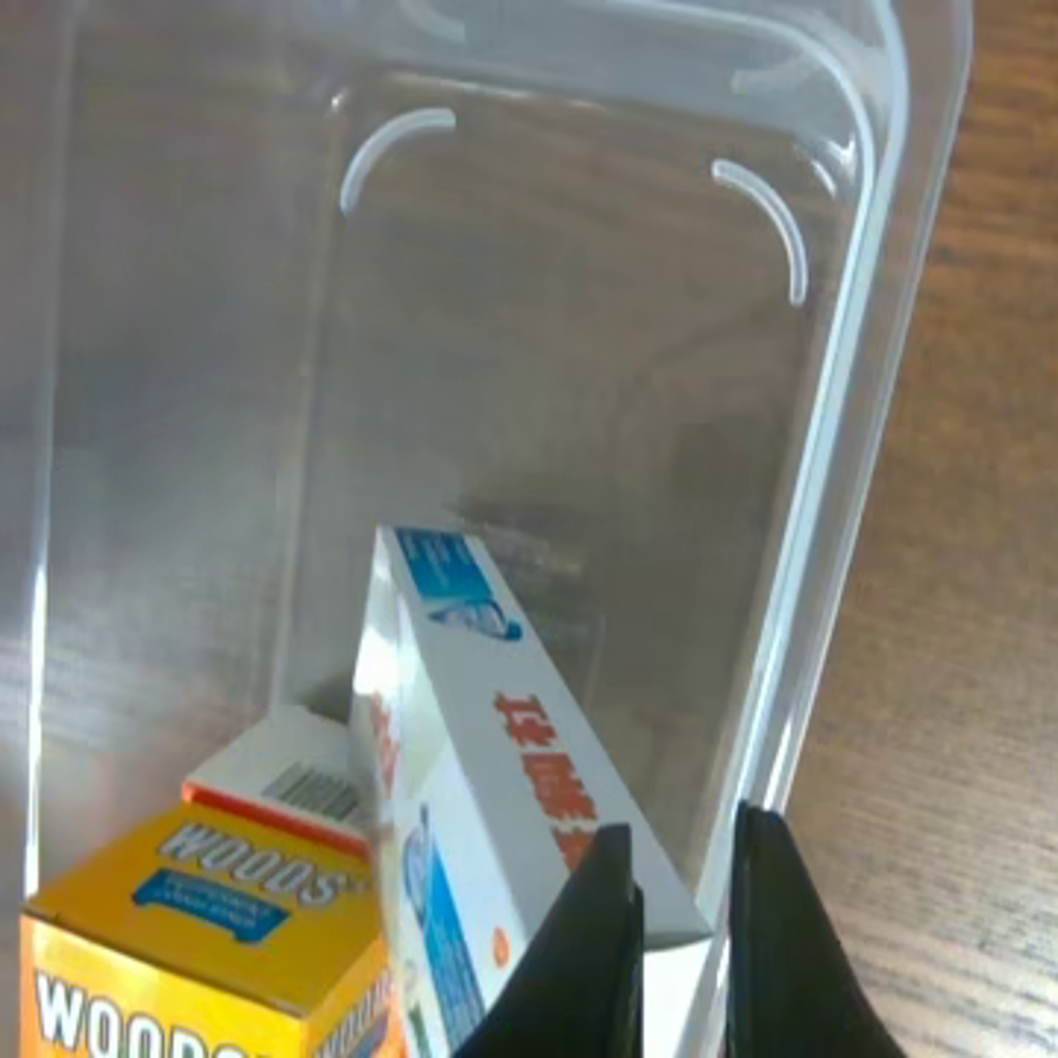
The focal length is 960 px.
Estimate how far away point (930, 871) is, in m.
0.21
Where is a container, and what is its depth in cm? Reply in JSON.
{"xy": [289, 274], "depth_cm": 21.4}
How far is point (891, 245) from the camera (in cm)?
18.4
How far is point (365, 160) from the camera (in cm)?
20.4
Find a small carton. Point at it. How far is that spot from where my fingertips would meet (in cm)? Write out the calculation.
Where the fingertips would meet: pixel (641, 876), depth ≈ 9.5 cm
Small carton: pixel (198, 941), depth ≈ 16.1 cm
Forward = object depth - fingertip depth = 16.1 - 9.5 = 6.6 cm
Right of the fingertips ≈ -7.6 cm
Down from the fingertips ≈ 3.6 cm
Total distance = sqrt(forward^2 + right^2 + down^2) = sqrt(6.6^2 + (-7.6)^2 + 3.6^2) = 10.7 cm
